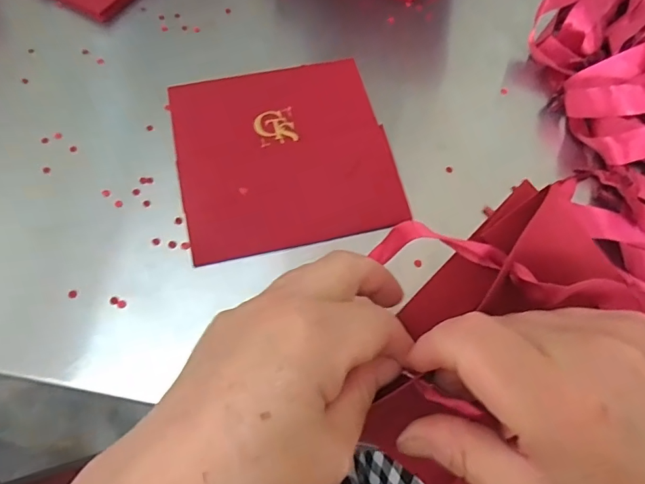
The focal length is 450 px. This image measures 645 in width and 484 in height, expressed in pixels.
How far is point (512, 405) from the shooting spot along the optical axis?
14.4 cm

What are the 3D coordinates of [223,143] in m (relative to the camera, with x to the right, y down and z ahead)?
(-0.066, -0.066, 0.301)

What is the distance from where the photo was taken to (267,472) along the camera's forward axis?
145 mm

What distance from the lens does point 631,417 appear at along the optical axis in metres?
0.14

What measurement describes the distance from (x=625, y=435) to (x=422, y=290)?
99mm

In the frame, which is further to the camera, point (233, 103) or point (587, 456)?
point (233, 103)

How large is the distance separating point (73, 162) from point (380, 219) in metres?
0.21

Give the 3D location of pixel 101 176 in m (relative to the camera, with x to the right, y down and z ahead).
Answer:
(-0.147, -0.044, 0.298)

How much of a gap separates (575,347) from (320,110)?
0.23 metres

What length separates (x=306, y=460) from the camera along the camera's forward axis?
151mm

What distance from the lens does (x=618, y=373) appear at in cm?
14.2

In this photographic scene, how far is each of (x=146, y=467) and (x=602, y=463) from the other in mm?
143

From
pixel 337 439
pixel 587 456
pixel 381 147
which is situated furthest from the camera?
pixel 381 147

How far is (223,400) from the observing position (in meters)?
0.15

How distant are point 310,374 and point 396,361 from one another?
2.24 inches

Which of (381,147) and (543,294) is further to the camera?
(381,147)

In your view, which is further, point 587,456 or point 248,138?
point 248,138

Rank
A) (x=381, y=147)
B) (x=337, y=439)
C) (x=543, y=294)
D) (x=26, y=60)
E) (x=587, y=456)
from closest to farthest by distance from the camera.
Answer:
(x=587, y=456) < (x=337, y=439) < (x=543, y=294) < (x=381, y=147) < (x=26, y=60)

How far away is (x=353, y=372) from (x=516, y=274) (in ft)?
0.28

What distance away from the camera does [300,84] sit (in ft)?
1.08

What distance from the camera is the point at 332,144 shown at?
1.003 ft

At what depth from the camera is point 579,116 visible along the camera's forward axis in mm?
322

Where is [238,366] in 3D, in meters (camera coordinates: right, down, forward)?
(-0.029, 0.043, 0.156)
